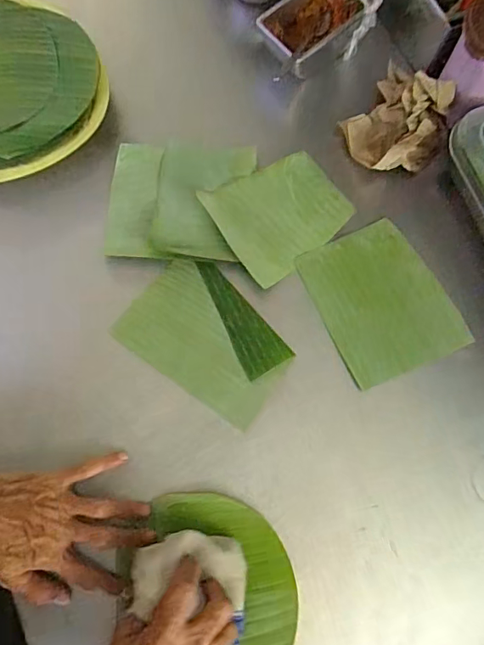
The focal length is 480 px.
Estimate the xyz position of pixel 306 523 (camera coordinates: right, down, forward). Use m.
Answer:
(0.066, 0.203, 0.490)

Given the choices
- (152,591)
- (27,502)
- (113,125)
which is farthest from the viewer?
(113,125)

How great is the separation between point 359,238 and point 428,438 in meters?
0.235

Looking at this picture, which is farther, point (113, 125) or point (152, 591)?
point (113, 125)

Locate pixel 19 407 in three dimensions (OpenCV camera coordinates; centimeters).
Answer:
(-23.0, 8.8, 49.9)

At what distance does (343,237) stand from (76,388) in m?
0.343

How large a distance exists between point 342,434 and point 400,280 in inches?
7.47

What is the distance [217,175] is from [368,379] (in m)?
0.297

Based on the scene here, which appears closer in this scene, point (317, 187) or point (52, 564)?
point (52, 564)

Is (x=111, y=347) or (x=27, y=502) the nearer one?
(x=27, y=502)

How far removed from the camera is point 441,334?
546 mm

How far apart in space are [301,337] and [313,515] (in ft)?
0.610

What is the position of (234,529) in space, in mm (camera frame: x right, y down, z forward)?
(-7, 205, 479)

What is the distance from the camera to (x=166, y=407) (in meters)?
0.520

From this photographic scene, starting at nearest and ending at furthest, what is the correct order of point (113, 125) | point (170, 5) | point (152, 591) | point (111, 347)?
point (152, 591)
point (111, 347)
point (113, 125)
point (170, 5)

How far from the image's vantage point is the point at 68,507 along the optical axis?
1.518 ft

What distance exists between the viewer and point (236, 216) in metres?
0.569

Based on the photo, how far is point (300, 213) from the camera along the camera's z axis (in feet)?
1.851

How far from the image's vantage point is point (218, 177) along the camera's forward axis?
579 mm

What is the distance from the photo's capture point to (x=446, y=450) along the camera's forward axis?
50.9 cm

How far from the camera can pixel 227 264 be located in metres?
0.538

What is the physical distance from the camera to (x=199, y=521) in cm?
48.2

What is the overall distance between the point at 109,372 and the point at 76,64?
364mm
